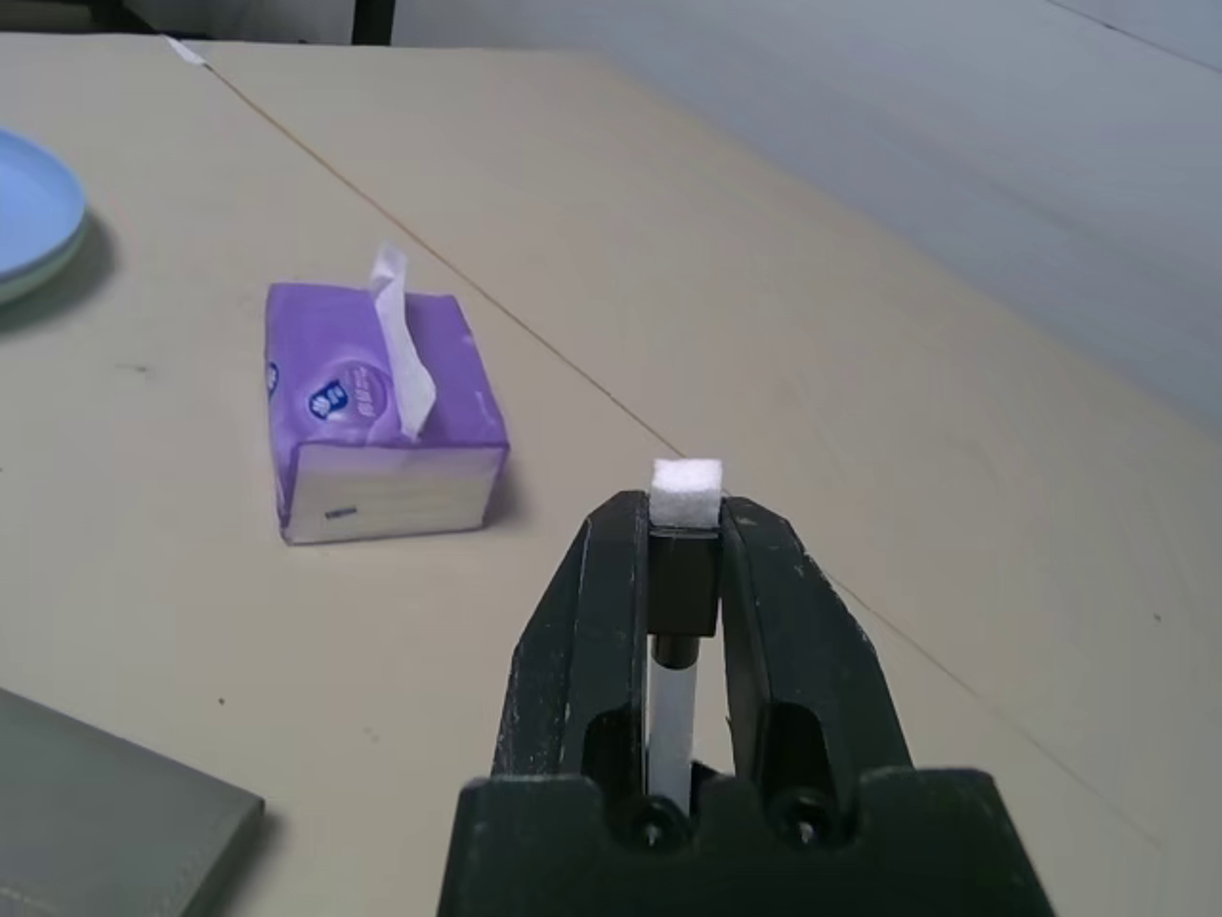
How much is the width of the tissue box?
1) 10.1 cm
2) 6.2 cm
1
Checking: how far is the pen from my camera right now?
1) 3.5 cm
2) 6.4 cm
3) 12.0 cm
3
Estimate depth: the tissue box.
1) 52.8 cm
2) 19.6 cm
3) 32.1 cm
3
